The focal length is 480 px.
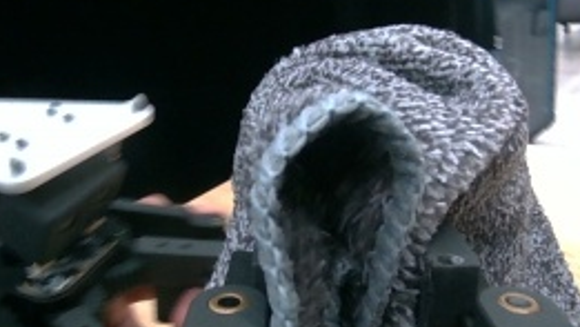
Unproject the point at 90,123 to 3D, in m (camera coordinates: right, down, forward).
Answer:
(-0.067, -0.013, 0.166)

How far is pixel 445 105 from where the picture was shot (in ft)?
0.282

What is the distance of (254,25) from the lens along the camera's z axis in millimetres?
1226

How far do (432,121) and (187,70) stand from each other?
105.4cm

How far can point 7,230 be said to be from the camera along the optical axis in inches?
6.34

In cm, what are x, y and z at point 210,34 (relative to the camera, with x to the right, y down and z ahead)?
(-18.0, -29.1, 112.5)

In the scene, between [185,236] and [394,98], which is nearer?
[394,98]

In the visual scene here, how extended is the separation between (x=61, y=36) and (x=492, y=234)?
935 millimetres

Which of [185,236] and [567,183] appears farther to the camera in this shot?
[567,183]

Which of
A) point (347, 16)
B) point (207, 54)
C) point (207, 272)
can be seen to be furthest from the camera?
point (347, 16)

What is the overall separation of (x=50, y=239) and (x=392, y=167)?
0.127 m

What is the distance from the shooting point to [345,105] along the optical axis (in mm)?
74

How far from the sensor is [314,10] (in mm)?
1370

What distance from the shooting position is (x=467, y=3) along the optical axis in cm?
133.8

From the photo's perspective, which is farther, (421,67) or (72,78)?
(72,78)

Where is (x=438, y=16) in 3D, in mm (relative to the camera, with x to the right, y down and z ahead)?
(415, -407, 1360)

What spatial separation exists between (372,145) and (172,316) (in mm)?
162

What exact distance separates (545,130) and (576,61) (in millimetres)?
1165

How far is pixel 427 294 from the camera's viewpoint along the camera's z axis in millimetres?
73

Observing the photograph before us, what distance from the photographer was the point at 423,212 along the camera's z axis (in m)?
0.076

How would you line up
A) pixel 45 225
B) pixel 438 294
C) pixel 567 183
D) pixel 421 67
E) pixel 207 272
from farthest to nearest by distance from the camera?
pixel 567 183 → pixel 207 272 → pixel 45 225 → pixel 421 67 → pixel 438 294

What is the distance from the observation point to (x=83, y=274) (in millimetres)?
181
